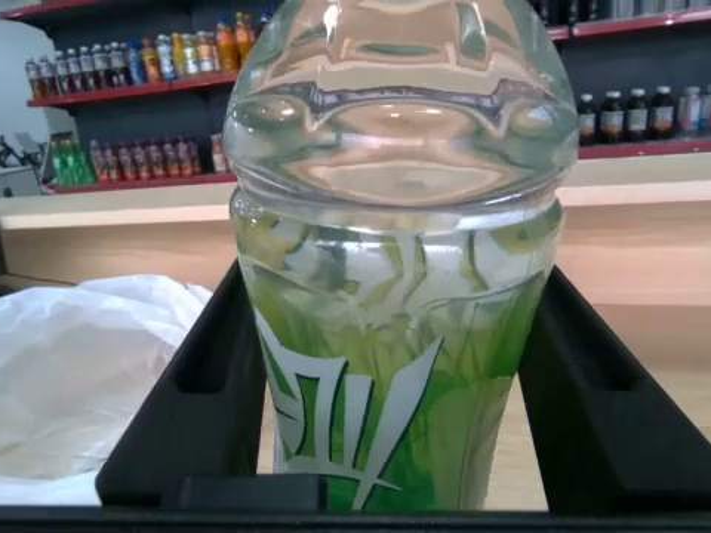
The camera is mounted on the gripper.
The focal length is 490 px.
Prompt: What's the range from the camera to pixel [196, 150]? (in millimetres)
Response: The camera is 2167 mm from pixel [196, 150].

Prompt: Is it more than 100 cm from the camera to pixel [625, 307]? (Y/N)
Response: N

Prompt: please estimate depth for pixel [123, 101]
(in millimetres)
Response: About 2269 mm.

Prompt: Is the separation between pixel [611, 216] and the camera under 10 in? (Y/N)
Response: N

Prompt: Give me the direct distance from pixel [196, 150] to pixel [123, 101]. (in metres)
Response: Estimated: 0.476 m.

